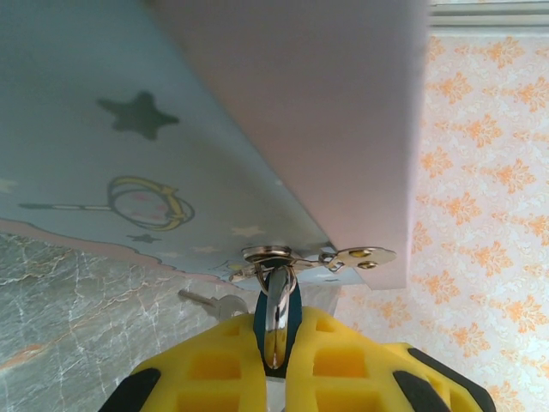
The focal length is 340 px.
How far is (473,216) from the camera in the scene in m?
0.58

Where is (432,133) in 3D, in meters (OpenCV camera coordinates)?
(0.301, -0.136, 0.622)

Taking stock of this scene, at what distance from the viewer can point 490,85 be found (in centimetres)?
59.0

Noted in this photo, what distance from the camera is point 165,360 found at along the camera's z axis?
0.07 meters

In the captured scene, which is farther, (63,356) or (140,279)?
(140,279)

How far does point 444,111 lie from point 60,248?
0.66m

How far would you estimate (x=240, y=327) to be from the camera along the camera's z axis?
8.2 cm

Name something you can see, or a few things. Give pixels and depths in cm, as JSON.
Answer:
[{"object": "small blue-teal padlock", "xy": [295, 318], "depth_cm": 8.2}]

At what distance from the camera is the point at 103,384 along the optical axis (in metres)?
0.16

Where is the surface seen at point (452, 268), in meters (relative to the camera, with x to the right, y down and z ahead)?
(0.316, 0.107, 0.581)

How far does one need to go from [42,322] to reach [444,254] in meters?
0.61

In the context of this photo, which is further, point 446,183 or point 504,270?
point 446,183

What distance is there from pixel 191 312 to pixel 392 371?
0.17m

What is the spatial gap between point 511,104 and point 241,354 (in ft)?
2.26

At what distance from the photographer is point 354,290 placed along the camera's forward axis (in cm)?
63.7

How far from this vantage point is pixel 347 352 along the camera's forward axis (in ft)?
0.23

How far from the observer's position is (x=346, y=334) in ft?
0.26

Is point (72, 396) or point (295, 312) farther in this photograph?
point (72, 396)
